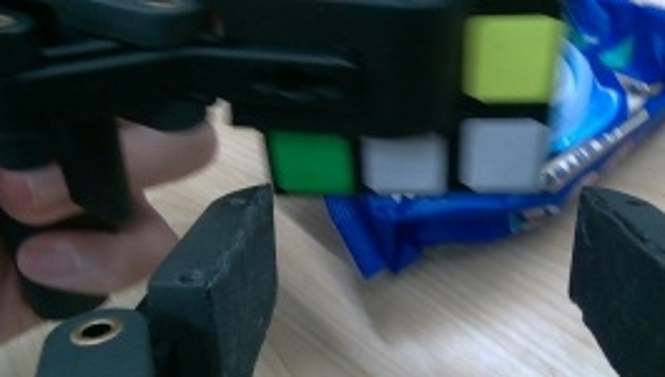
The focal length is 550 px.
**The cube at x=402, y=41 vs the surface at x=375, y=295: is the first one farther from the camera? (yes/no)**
No

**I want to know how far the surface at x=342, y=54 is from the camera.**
0.067 meters

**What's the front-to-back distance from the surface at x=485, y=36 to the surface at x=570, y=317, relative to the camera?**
0.128 meters

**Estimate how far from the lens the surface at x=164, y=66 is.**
0.068 meters

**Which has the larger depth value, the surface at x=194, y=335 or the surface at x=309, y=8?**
The surface at x=194, y=335

